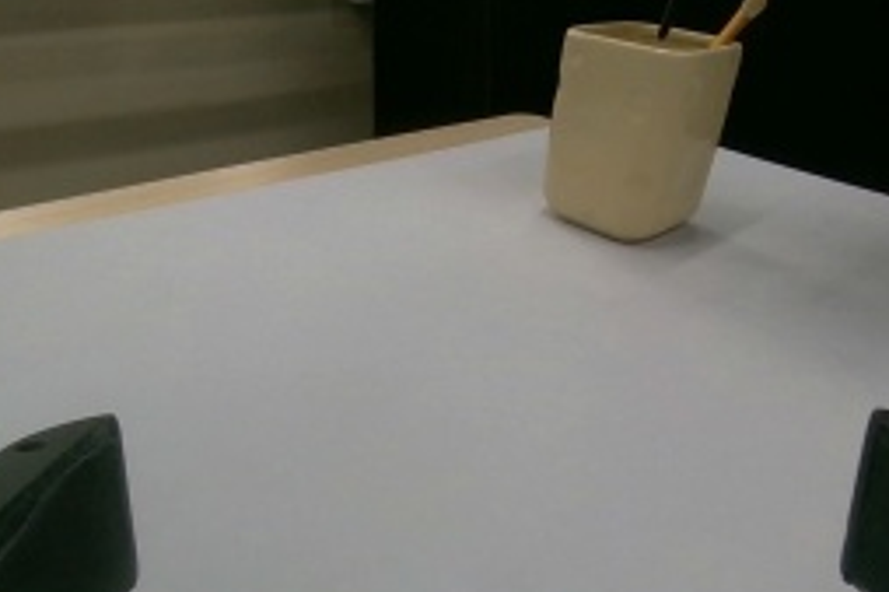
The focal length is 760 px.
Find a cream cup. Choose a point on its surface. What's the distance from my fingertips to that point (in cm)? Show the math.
Where the fingertips would meet: at (478, 443), depth ≈ 11.4 cm
Cream cup: at (638, 131), depth ≈ 42.2 cm
Forward = object depth − fingertip depth = 42.2 − 11.4 = 30.8 cm
Right of the fingertips ≈ 11.5 cm
Down from the fingertips ≈ -15.3 cm
Total distance = √(forward² + right² + down²) = √(30.8² + 11.5² + (-15.3)²) = 36.3 cm
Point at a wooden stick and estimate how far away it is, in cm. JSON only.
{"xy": [740, 15], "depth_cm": 43.2}
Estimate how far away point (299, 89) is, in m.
1.759
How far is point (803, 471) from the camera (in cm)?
28.8
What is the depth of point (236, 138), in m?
1.708
